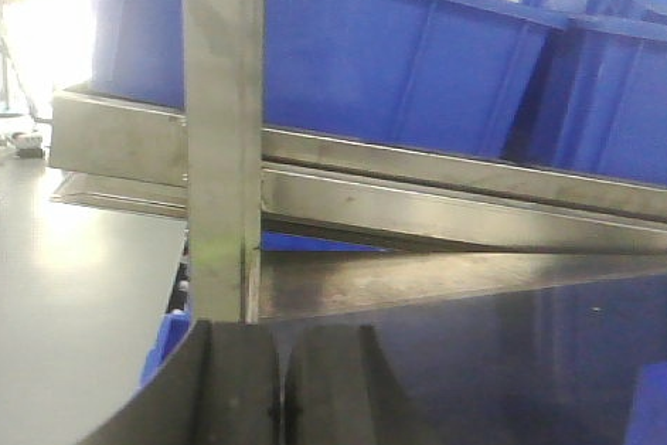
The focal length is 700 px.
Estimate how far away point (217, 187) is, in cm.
58.7
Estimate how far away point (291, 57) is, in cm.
68.3
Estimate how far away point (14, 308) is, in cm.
200.4
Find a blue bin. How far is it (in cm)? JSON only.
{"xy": [637, 94], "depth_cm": 66.5}
